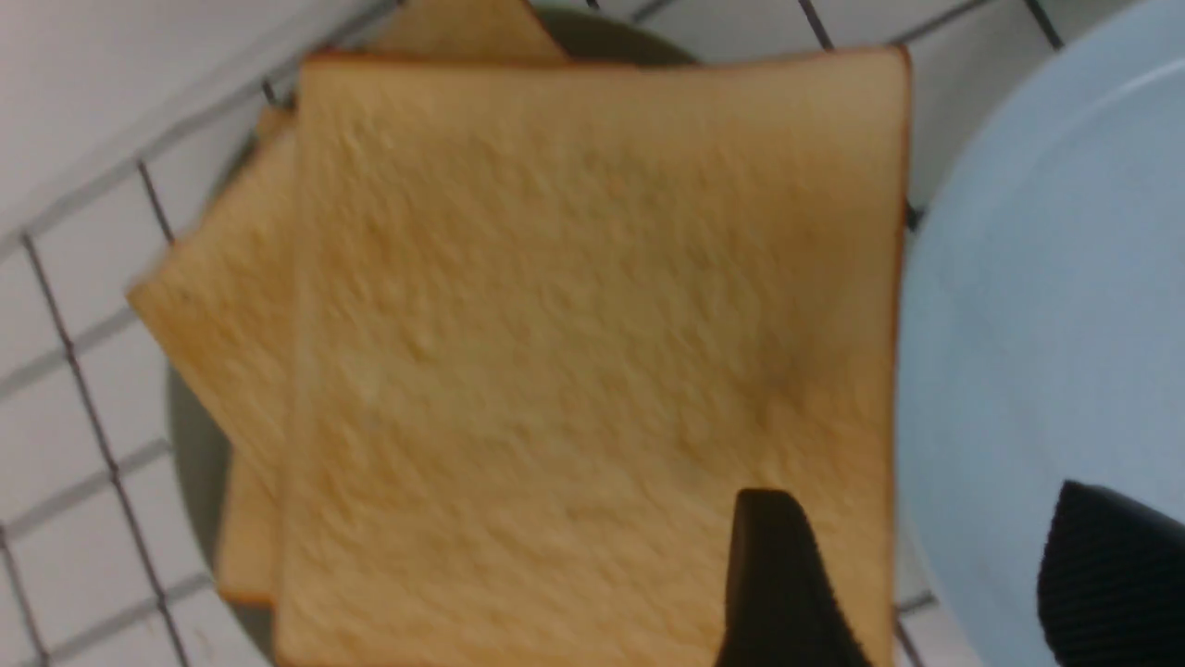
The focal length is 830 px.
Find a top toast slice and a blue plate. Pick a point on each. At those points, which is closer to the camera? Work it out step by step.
Top toast slice: at (592, 353), depth ≈ 17.4 cm
Blue plate: at (1045, 277), depth ≈ 19.9 cm
Compare the depths: 17.4 < 19.9
Closer to the camera: top toast slice
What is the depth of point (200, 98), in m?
0.263
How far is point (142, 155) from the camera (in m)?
0.267
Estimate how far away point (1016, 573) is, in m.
0.191
